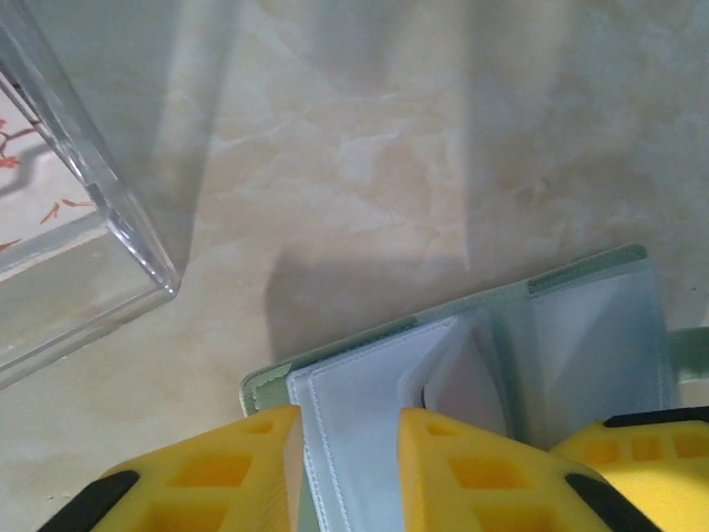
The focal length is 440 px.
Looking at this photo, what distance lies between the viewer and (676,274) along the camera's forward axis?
0.181 metres

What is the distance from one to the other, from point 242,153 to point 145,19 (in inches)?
1.71

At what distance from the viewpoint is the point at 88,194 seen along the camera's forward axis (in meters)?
0.093

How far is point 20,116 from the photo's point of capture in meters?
0.069

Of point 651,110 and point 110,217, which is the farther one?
point 651,110

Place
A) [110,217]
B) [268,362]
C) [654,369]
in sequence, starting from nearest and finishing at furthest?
[110,217] < [268,362] < [654,369]

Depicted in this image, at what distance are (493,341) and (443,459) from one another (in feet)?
0.264

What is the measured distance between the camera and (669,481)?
116 millimetres

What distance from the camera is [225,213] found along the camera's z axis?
4.87 inches

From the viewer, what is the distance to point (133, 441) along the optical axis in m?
0.115

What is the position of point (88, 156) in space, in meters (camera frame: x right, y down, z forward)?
(-0.067, -0.029, 0.112)

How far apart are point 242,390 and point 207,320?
0.022 m

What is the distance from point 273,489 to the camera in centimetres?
6.4

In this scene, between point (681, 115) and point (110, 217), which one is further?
point (681, 115)

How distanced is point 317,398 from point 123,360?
0.176ft

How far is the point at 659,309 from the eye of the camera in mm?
174

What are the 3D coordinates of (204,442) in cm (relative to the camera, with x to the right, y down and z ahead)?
(-2.4, 2.9, 7.4)
